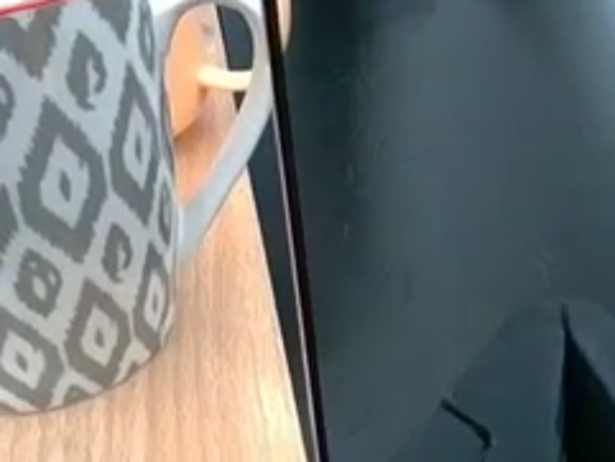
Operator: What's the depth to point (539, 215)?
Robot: Close to 35.3 cm.
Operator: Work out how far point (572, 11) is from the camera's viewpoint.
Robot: The camera is 55.5 cm from point (572, 11).
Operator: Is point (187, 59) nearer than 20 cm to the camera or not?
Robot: no
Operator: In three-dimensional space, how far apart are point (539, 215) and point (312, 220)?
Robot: Somewhere around 9.9 cm.
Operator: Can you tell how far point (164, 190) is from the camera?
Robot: Looks like 22.3 cm.
